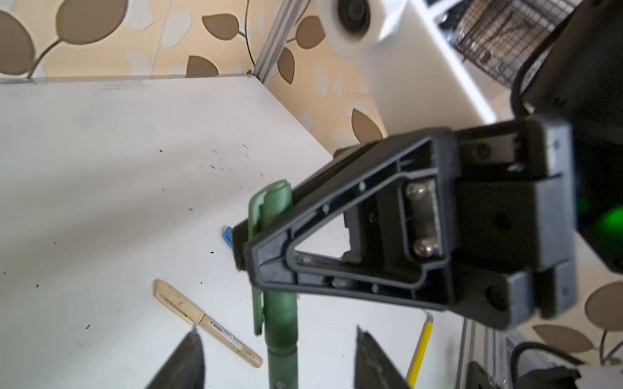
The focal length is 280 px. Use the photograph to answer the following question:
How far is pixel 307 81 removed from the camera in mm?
740

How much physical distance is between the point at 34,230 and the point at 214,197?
205mm

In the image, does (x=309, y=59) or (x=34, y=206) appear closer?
(x=34, y=206)

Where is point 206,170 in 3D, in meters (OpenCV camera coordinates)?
(-0.170, -0.037, 0.428)

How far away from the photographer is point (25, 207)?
0.835ft

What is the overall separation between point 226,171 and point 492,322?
0.412 metres

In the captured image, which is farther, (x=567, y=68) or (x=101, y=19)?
(x=101, y=19)

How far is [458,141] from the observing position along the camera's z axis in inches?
4.43

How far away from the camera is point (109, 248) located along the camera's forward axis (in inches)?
11.01

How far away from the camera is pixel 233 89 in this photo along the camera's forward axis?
2.054ft

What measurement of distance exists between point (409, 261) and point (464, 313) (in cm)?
2.6

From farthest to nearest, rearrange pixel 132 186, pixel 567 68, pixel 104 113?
pixel 104 113 > pixel 132 186 > pixel 567 68

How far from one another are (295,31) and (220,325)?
2.227 ft

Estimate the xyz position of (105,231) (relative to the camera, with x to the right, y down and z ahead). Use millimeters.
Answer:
(-232, 39, 287)

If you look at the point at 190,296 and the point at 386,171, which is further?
the point at 190,296

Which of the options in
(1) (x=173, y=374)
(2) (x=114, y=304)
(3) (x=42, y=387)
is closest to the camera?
(1) (x=173, y=374)

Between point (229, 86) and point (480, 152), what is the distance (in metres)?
0.614

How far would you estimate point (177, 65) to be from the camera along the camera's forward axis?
55.2 centimetres

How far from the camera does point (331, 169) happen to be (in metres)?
0.118

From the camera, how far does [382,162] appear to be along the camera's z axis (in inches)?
4.02

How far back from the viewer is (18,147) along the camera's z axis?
0.284 m

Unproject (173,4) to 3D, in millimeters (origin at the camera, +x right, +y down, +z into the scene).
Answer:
(-247, -316, 463)

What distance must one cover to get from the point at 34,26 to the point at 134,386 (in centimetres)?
44.3
